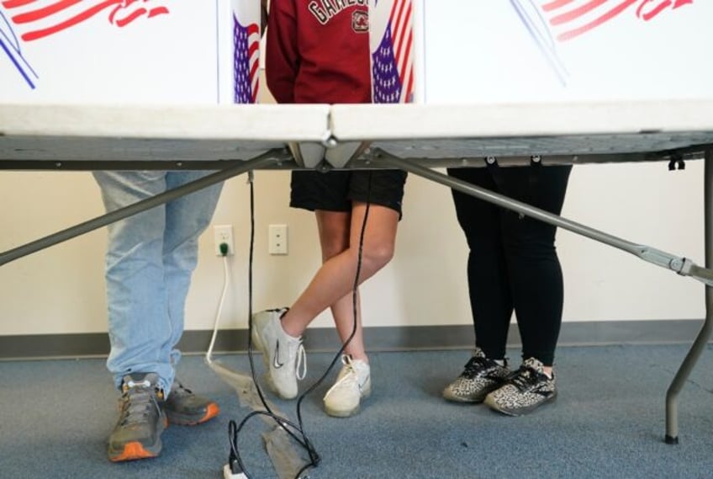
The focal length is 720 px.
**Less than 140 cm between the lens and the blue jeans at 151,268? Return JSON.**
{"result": false}

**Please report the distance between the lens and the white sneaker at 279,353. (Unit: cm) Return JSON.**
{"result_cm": 231}

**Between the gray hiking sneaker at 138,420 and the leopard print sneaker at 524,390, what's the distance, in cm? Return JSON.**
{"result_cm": 107}

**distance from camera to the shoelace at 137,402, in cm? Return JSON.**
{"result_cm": 188}

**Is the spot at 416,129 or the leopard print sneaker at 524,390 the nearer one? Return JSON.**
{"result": "spot at 416,129"}

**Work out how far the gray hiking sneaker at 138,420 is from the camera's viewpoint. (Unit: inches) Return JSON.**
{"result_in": 73}

